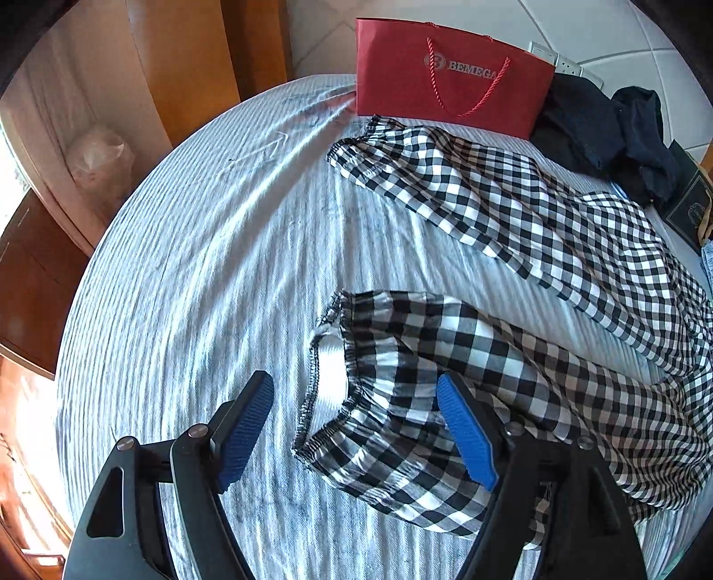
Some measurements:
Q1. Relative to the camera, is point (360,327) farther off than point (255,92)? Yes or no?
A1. no

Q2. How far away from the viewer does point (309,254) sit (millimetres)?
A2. 205 mm

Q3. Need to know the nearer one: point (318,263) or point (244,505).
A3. point (244,505)

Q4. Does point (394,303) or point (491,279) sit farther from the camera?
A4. point (491,279)

